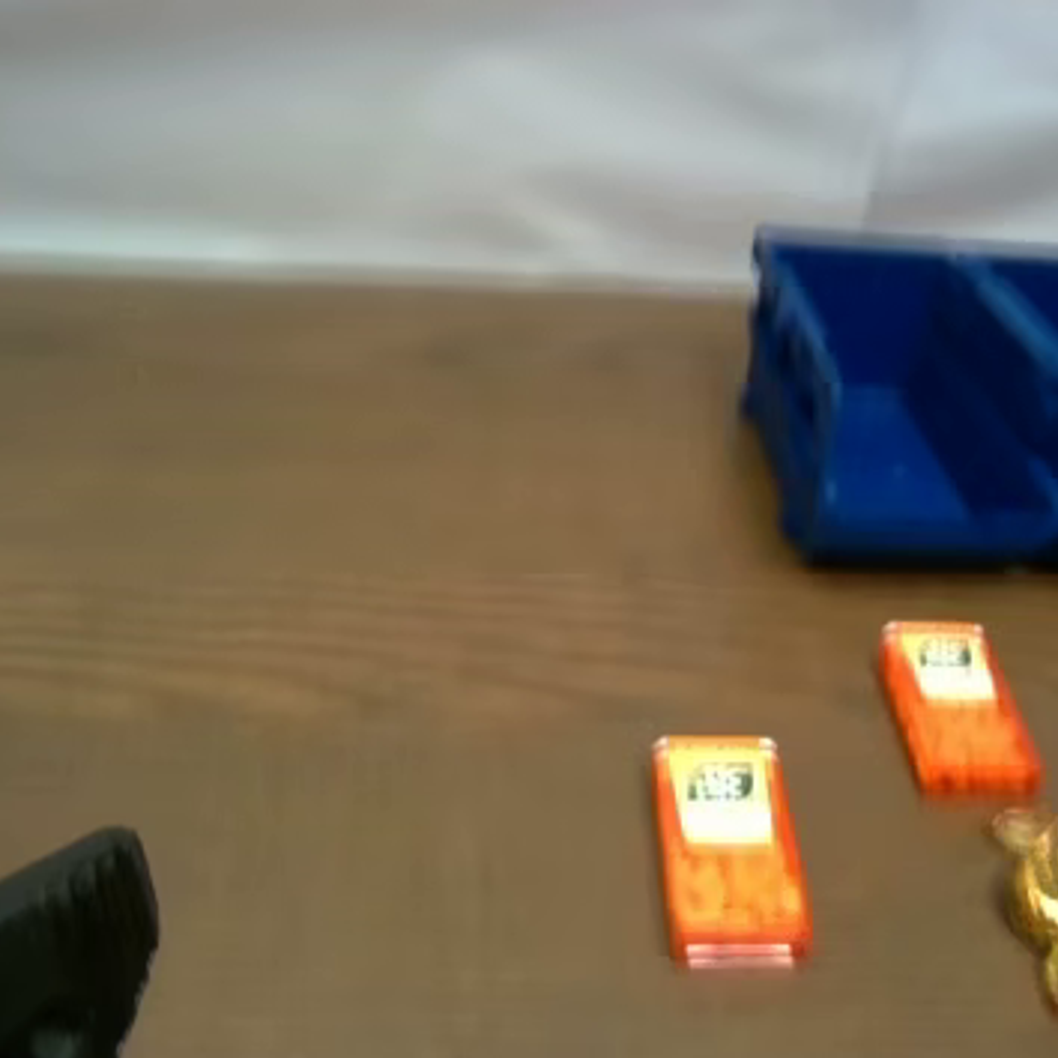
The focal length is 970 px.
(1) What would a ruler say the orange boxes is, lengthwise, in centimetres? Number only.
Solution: 6.8
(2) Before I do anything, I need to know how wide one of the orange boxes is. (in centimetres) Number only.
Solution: 3.9
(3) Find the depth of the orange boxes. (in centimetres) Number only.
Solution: 27.3
